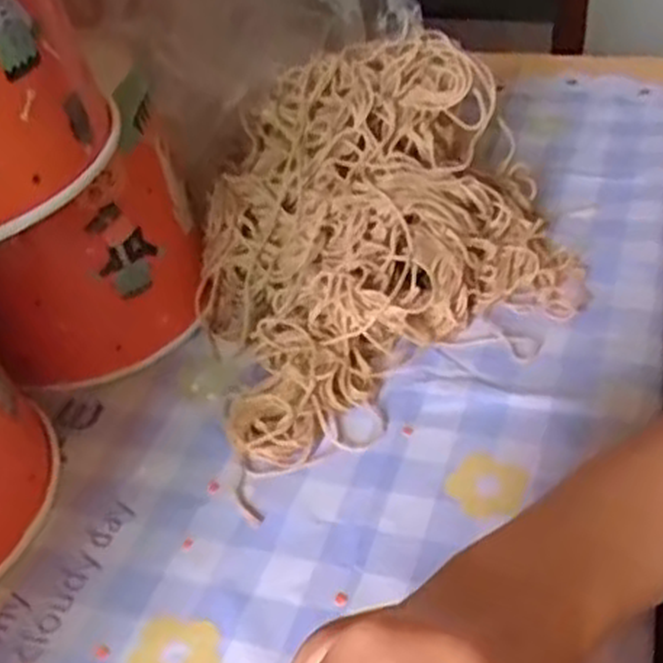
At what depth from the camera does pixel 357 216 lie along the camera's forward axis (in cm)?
43.6

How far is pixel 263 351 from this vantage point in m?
0.440

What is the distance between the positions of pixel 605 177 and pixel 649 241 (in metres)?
0.081

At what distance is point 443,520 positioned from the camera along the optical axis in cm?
36.9

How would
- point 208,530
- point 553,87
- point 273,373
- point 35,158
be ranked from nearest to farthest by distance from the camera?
1. point 35,158
2. point 208,530
3. point 273,373
4. point 553,87

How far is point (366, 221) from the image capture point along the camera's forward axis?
0.437m

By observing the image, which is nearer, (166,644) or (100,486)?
(166,644)

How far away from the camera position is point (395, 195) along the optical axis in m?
0.435

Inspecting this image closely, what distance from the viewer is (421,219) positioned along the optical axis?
0.439 m

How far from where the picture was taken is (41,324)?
0.439m

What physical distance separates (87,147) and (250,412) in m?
0.141

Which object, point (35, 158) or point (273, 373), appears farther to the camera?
point (273, 373)

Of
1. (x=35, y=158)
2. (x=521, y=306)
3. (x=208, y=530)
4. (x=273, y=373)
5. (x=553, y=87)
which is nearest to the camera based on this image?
(x=35, y=158)

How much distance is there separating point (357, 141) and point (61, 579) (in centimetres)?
25.7

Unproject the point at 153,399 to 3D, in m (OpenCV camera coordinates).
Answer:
(-0.092, 0.035, 0.449)

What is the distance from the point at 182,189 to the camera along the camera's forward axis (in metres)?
0.477

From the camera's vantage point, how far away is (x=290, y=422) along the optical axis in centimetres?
40.9

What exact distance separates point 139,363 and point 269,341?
0.249ft

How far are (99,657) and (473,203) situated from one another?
0.283 m

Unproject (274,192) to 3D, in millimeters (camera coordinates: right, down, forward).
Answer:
(-30, -74, 467)

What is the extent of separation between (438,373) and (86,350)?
18.2 cm

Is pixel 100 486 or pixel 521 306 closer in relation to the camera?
pixel 100 486

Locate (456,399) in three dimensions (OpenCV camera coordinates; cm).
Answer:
(6.1, 3.3, 42.2)
